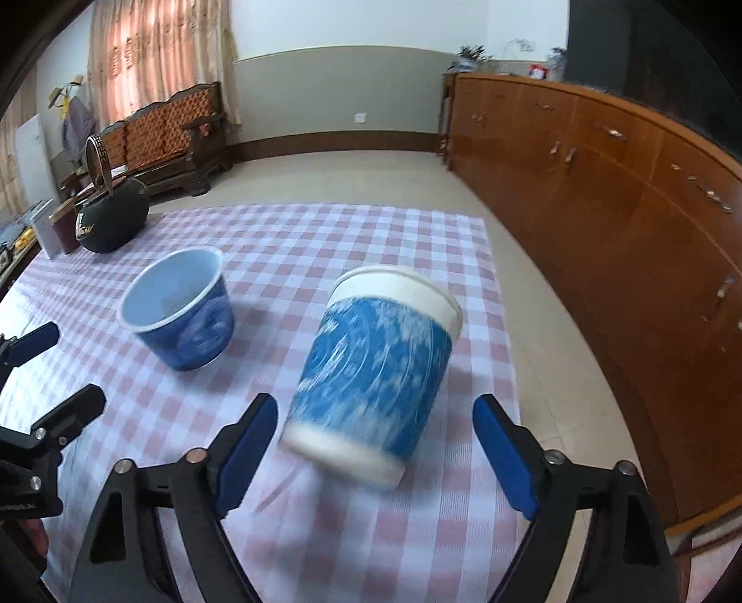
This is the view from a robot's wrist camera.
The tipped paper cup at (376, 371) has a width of 2 inches.
